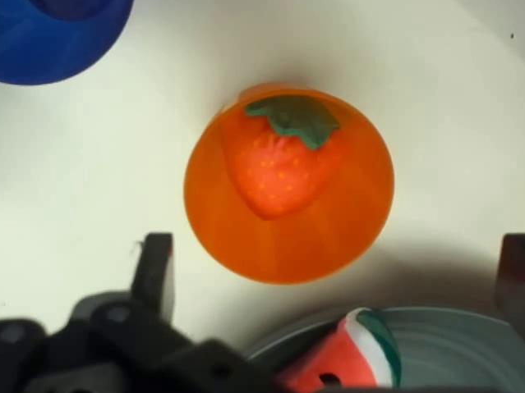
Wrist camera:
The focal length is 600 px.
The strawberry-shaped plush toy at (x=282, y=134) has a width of 5.4cm.
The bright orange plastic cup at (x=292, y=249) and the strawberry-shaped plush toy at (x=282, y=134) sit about 5.0cm from each other.
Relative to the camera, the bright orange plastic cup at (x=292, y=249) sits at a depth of 25.6cm.
